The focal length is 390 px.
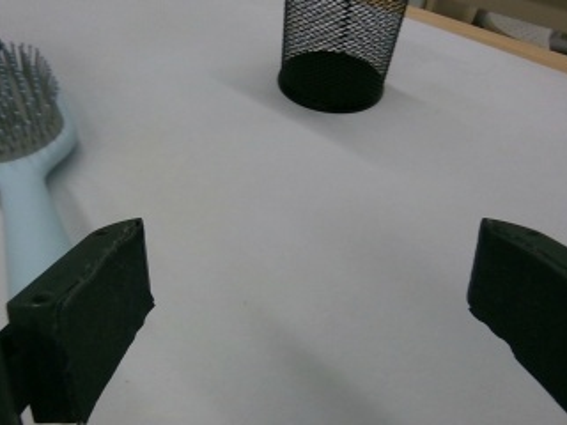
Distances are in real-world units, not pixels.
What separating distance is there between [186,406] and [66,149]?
0.164 metres

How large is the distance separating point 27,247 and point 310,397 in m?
0.140

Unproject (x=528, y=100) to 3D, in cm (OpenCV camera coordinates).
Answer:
(19.3, -8.9, 30.6)

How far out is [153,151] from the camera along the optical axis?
240mm

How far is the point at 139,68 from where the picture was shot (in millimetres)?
307

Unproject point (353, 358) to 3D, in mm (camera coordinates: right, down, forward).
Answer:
(29, 61, 160)

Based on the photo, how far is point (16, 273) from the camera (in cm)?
16.4

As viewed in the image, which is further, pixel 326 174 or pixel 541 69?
pixel 541 69

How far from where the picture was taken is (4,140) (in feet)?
0.660

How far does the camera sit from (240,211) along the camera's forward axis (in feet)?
0.692

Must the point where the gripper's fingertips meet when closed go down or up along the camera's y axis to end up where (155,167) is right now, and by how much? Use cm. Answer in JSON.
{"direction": "up", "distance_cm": 3.4}

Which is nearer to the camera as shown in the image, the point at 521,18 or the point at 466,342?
the point at 466,342

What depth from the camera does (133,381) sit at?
0.148 m

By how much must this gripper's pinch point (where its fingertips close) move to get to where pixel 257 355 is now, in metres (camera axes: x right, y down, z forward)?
(-0.017, 0.052, 0.046)

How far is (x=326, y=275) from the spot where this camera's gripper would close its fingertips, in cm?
8.0

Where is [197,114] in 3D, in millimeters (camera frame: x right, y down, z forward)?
(-60, -69, 269)

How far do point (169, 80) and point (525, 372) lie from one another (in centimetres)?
28.7

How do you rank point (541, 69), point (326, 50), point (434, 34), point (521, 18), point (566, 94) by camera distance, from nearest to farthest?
point (326, 50), point (566, 94), point (541, 69), point (434, 34), point (521, 18)

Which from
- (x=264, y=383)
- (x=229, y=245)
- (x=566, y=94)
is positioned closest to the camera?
(x=264, y=383)

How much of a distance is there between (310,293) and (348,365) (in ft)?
0.118

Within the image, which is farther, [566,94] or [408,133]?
[566,94]

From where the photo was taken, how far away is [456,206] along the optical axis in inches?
8.80

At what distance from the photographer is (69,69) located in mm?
300

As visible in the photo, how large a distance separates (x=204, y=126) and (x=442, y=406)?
0.681 feet

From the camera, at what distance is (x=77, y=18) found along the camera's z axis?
36.2cm

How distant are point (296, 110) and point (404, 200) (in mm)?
106

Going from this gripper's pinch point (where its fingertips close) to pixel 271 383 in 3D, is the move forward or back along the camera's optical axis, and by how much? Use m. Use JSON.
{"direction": "forward", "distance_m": 0.039}
